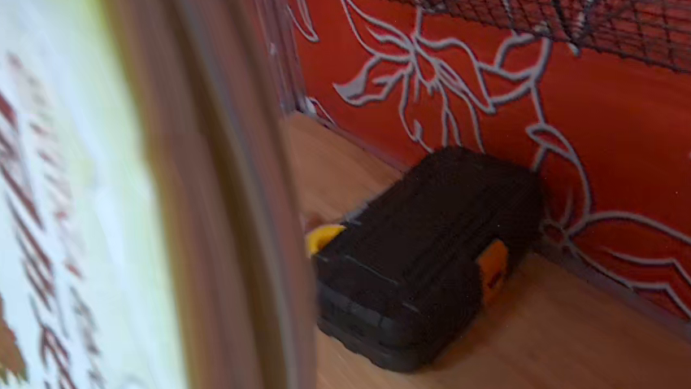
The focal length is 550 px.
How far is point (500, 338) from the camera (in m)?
0.50
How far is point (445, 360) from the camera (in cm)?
49.0
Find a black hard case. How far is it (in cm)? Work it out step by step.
Position in the image: (420, 260)
Edges: (367, 203), (486, 296)
Apparent span = sqrt((486 - 367)^2 + (296 - 203)^2) = 151 px
True span: about 14.8 cm
Distance = focal length * true span / apparent span = 550 * 14.8 / 151 = 53.9 cm
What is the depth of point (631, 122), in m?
0.45
